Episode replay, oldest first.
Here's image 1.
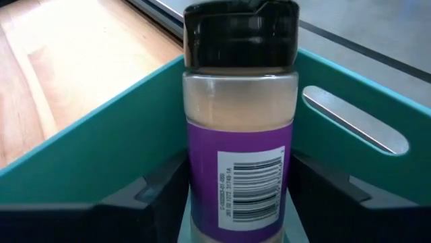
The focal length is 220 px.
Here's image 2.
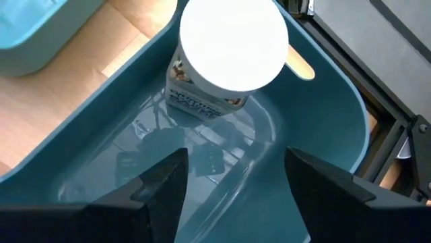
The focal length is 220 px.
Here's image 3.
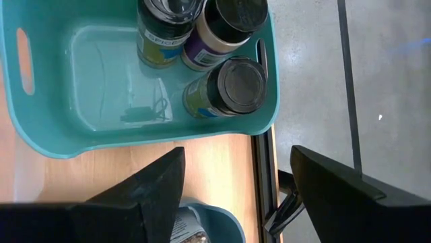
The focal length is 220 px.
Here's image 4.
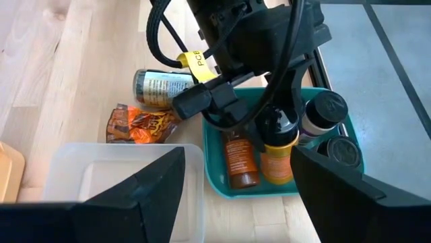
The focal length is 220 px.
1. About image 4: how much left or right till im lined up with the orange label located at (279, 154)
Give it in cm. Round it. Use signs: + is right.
6
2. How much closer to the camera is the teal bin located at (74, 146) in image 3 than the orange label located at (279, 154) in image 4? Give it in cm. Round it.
8
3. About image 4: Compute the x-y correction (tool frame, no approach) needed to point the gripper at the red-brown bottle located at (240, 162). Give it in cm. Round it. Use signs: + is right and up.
3, -11
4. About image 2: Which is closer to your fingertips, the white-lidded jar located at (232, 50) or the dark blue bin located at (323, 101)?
white-lidded jar
